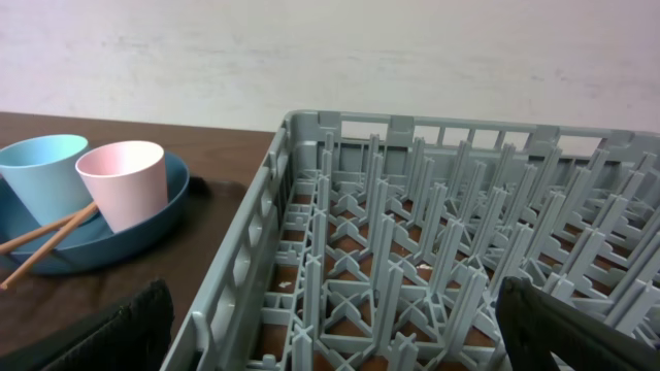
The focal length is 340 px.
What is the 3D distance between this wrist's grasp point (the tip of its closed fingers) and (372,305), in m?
0.201

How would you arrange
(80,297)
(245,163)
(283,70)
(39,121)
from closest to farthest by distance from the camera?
(80,297)
(245,163)
(283,70)
(39,121)

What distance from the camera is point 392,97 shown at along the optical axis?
0.572m

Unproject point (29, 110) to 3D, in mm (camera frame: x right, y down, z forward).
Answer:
(-592, -146, 660)

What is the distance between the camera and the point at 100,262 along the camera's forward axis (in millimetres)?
299

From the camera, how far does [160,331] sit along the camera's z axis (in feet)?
0.294

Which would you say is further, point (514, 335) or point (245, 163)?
point (245, 163)

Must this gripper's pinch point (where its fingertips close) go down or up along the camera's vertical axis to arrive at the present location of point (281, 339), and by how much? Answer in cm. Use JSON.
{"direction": "down", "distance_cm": 8.9}

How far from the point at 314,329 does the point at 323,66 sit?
437mm

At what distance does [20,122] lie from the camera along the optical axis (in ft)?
2.045

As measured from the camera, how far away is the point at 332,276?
1.006 ft

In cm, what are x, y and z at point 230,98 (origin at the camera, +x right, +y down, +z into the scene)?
(-17.4, -15.5, 60.3)

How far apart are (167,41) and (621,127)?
780 millimetres

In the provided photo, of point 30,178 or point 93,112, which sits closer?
point 30,178

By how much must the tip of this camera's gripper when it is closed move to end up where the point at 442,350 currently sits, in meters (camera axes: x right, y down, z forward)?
(0.086, 0.088, 0.151)

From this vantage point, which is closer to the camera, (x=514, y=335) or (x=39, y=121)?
(x=514, y=335)

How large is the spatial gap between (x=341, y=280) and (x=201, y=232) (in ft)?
0.553

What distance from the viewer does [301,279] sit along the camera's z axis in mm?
302

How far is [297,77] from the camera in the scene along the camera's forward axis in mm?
572

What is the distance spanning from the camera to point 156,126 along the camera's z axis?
0.629 metres

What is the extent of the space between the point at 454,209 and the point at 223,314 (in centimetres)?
30.0

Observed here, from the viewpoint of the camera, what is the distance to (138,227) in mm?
303

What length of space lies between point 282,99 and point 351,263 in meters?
0.374

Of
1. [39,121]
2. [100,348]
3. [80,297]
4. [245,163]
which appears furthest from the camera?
[39,121]

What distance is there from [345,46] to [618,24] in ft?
1.310

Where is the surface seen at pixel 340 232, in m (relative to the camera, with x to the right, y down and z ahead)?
(0.015, 0.052, 0.358)

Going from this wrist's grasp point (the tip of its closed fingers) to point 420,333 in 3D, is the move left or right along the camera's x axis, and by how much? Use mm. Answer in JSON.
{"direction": "right", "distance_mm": 75}
